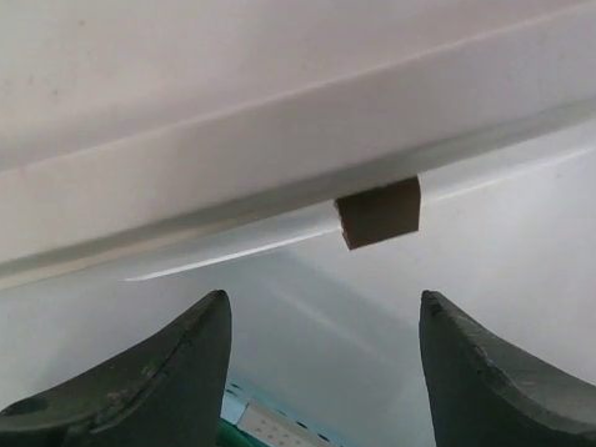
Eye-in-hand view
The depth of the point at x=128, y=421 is 2.9 inches.
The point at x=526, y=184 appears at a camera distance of 13.0 inches.
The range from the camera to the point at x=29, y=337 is 14.1 inches.
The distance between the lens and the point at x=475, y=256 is 13.0 inches.
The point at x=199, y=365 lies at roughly 4.4 inches from the camera.
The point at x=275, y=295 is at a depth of 13.5 inches.
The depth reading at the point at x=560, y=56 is 3.6 inches.
